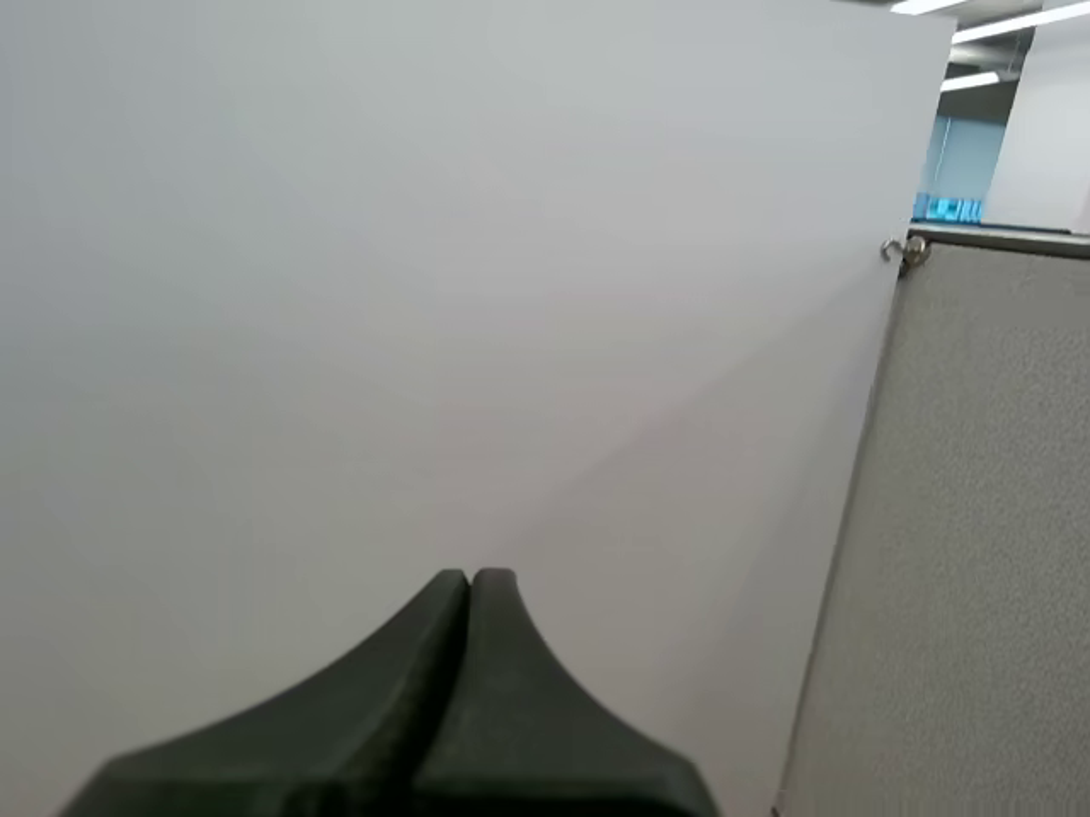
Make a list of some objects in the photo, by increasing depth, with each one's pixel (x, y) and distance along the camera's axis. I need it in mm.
- white panel: [310, 312]; 410 mm
- metal hook: [915, 251]; 478 mm
- gray fabric partition panel: [949, 673]; 481 mm
- white panel: [1043, 171]; 3338 mm

